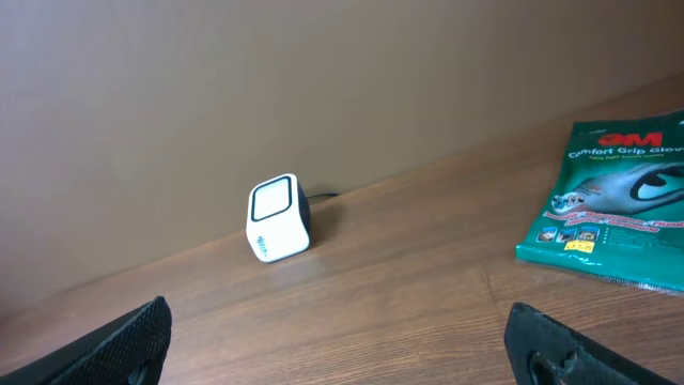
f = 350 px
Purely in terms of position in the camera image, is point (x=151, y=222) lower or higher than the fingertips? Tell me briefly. In the camera image, point (x=151, y=222) appears higher than the fingertips.
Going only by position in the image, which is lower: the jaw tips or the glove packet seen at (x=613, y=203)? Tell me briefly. In the image, the jaw tips appear lower than the glove packet seen at (x=613, y=203).
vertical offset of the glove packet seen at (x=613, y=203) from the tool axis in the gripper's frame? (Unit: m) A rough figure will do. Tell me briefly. You'd move 0.08 m down.
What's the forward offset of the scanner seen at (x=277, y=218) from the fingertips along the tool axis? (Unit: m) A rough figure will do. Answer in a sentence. Looking down the gripper's axis, the fingertips are behind the scanner seen at (x=277, y=218) by 0.38 m.
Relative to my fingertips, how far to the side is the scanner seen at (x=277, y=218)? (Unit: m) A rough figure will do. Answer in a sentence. Taken left-right from the claw, the scanner seen at (x=277, y=218) is located 0.09 m left.
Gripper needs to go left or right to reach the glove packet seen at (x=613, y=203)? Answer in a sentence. Relative to my fingers, the glove packet seen at (x=613, y=203) is on my right.
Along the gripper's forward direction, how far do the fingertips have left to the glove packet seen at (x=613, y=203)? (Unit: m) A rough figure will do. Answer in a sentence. For the fingertips to be even with the glove packet seen at (x=613, y=203), the arm must advance 0.23 m.
